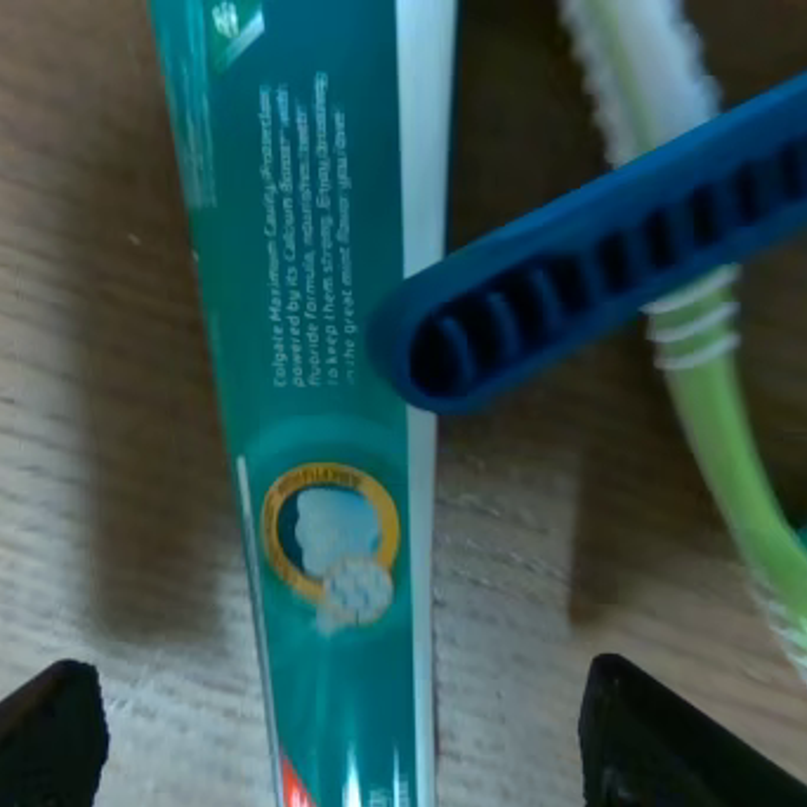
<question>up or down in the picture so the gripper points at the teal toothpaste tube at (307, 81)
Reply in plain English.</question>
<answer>Pointing the TCP at the teal toothpaste tube at (307, 81) means moving it in the image up.</answer>
